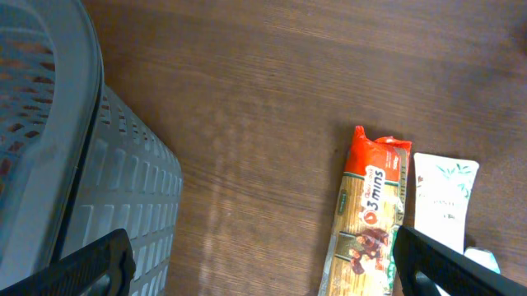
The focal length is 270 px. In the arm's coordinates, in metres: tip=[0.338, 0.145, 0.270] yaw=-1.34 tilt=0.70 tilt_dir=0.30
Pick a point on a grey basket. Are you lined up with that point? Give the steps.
Grey basket: pixel (121, 196)
Going straight down, the gripper lands at: (274, 222)
Error right in the image ≈ -0.106 m
Error up in the image ≈ 0.022 m
Image right, in the arm's axes = (cos(yaw), sin(yaw)) = (cos(-1.34), sin(-1.34)) = (0.229, -0.973)
Image up, in the arm's axes = (-sin(yaw), cos(yaw)) = (0.973, 0.229)
Move = error right × image right + error up × image up = -0.106 × (0.229, -0.973) + 0.022 × (0.973, 0.229) = (-0.003, 0.108) m
Target = tip + move = (0.338, 0.145) + (-0.003, 0.108) = (0.335, 0.253) m
Distance to move = √((-0.003)² + 0.108²) = 0.108 m
Lined up (within 0.02 m)? 0.108 ≥ 0.02, so no
